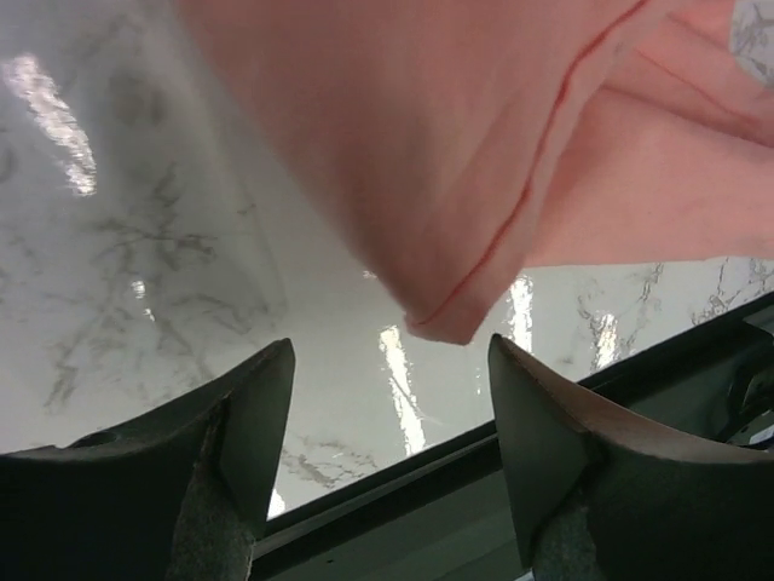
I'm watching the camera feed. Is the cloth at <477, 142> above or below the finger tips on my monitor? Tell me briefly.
In the photo, the cloth at <477, 142> is above the finger tips.
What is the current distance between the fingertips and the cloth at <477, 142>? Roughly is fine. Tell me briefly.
Approximately 7 cm.
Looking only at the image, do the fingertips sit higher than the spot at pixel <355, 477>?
Yes.
